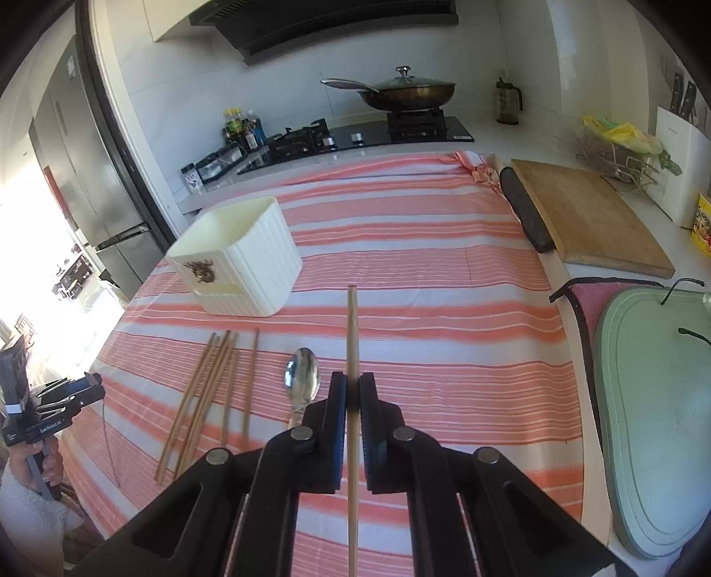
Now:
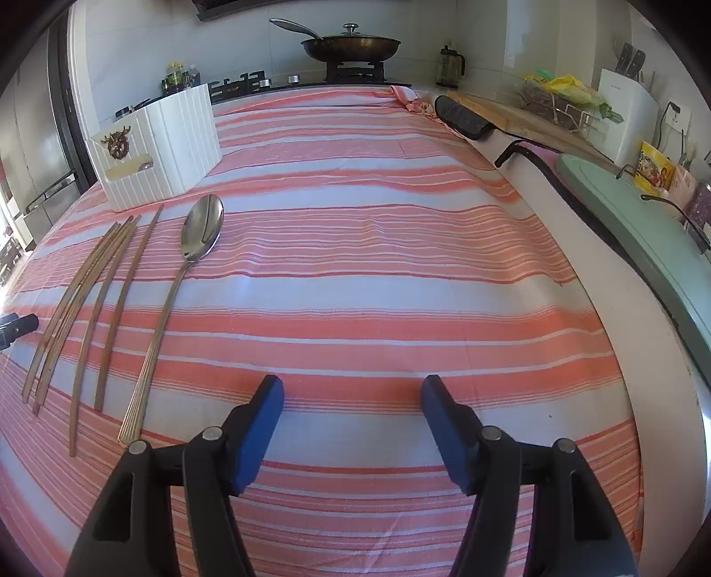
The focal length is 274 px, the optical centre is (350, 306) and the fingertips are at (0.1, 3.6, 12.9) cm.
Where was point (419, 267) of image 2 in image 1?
[462, 434]
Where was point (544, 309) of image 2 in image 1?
[540, 471]
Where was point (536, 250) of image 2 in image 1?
[558, 410]
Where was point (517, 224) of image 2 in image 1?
[552, 377]
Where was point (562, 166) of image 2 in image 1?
[599, 336]
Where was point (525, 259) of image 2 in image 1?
[543, 425]
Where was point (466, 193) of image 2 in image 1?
[517, 345]
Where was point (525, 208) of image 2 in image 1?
[566, 352]
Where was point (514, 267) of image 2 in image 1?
[533, 431]
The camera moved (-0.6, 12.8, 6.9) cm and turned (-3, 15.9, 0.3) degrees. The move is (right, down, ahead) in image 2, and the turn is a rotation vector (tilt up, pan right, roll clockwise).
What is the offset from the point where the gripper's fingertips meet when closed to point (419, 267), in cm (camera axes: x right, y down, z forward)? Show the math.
Same point in image 1: (462, 434)
Lens distortion: too large to triangulate
Estimated depth: about 17.0 cm
Right of the camera = (x - centre x) * depth / focal length = (419 - 350) * 17.0 / 274 = 4.3 cm
Down from the camera = (y - centre y) * depth / focal length = (267 - 306) * 17.0 / 274 = -2.4 cm
Offset = (right, down, depth) - fingertips = (4.3, -2.4, 17.0) - (0.1, 3.6, 12.9) = (4.2, -6.0, 4.1) cm
Is that point where the fingertips would close? no
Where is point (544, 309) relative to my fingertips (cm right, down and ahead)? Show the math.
Same point in image 1: (540, 471)
Lens distortion: too large to triangulate
Estimated depth: about 13.7 cm
Right of the camera: about 11.9 cm
Down from the camera: about 0.1 cm
Offset = (right, down, depth) - fingertips = (11.9, 0.1, 13.7) - (0.1, 3.6, 12.9) = (11.8, -3.5, 0.8) cm
Is that point where the fingertips would close? no
